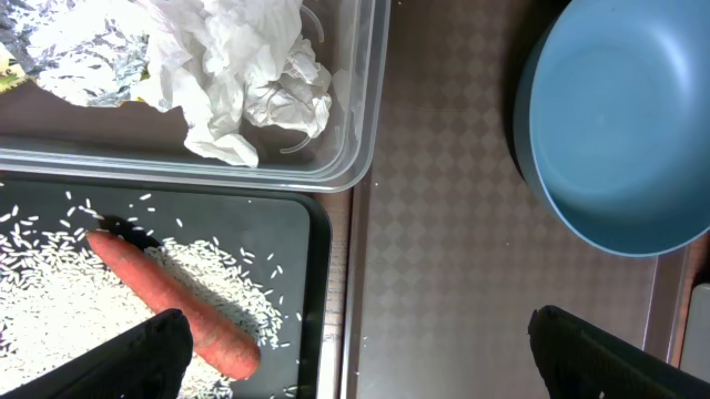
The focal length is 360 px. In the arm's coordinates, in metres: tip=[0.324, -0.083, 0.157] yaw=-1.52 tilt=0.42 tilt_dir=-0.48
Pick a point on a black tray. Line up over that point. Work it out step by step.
Black tray: at (270, 222)
Going straight down, the gripper lands at: (304, 225)
Offset right in the image ≈ -0.023 m
Offset up in the image ≈ 0.002 m
Image right, in the arm's axes = (cos(yaw), sin(yaw)) = (cos(-1.52), sin(-1.52)) = (0.051, -0.999)
Image up, in the arm's axes = (-sin(yaw), cos(yaw)) = (0.999, 0.051)
Move = offset right · image right + offset up · image up = -0.023 · (0.051, -0.999) + 0.002 · (0.999, 0.051) = (0.001, 0.023) m
New position = tip + move = (0.324, -0.083) + (0.001, 0.023) = (0.325, -0.060) m
Distance to move = √(0.001² + 0.023²) = 0.023 m
Lined up to begin with (within 0.02 m)? 0.023 ≥ 0.02, so no
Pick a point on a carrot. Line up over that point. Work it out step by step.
Carrot: at (225, 345)
Going straight down, the gripper lands at: (304, 225)
Offset right in the image ≈ -0.051 m
Offset up in the image ≈ -0.072 m
Image right, in the arm's axes = (cos(yaw), sin(yaw)) = (cos(-1.52), sin(-1.52)) = (0.051, -0.999)
Image up, in the arm's axes = (-sin(yaw), cos(yaw)) = (0.999, 0.051)
Move = offset right · image right + offset up · image up = -0.051 · (0.051, -0.999) + (-0.072) · (0.999, 0.051) = (-0.075, 0.047) m
New position = tip + move = (0.324, -0.083) + (-0.075, 0.047) = (0.249, -0.036) m
Distance to move = √((-0.075)² + 0.047²) = 0.089 m
Lined up to begin with (within 0.02 m)? 0.089 ≥ 0.02, so no
